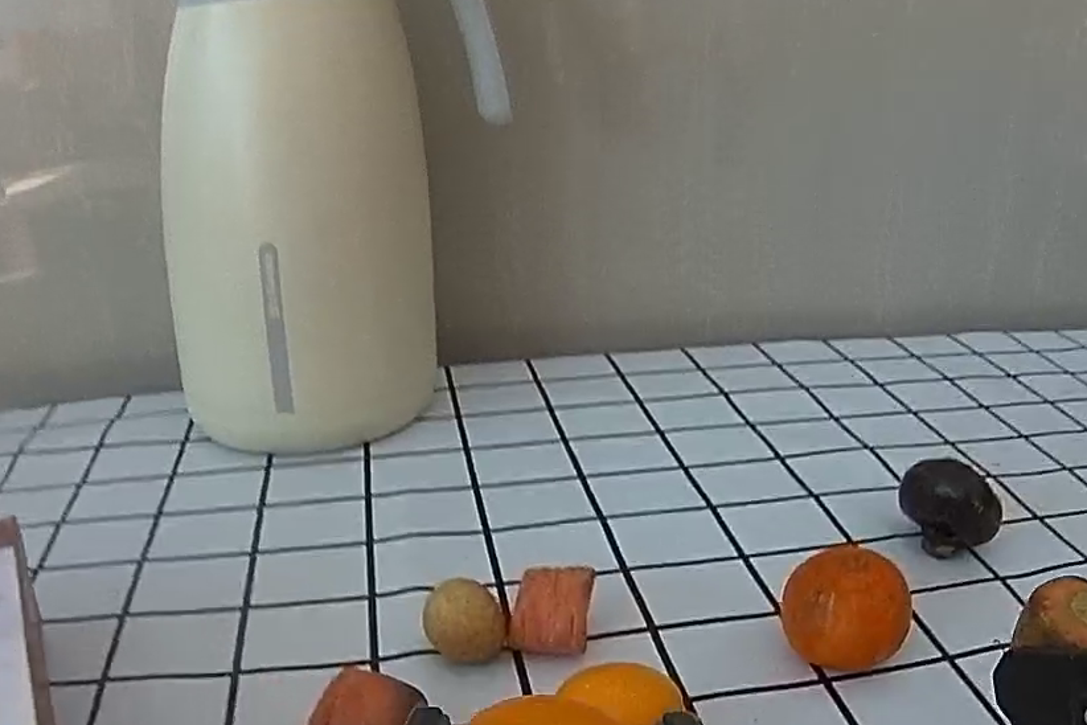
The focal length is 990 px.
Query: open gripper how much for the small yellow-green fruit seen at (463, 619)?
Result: 2.6 centimeters
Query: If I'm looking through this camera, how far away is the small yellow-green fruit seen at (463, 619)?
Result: 30.7 centimeters
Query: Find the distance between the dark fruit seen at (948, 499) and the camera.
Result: 35.6 centimeters
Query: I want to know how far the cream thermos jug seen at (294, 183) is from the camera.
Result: 40.6 centimeters
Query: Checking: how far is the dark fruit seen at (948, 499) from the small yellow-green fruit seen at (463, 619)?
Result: 18.8 centimeters
